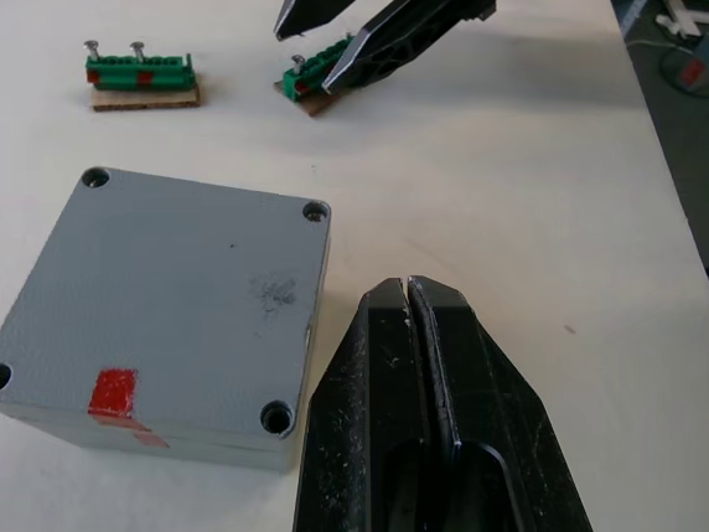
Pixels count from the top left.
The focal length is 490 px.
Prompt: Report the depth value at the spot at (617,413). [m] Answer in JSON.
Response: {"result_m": 0.185}

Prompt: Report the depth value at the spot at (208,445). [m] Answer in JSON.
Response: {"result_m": 0.131}

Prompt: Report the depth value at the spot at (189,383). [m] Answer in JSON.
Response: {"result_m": 0.119}

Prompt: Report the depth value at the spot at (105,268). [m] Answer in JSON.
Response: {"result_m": 0.131}

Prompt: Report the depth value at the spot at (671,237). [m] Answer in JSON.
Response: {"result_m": 0.236}

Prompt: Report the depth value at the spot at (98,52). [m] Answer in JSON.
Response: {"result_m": 0.246}

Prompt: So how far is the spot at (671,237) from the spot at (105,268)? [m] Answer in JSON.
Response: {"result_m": 0.247}

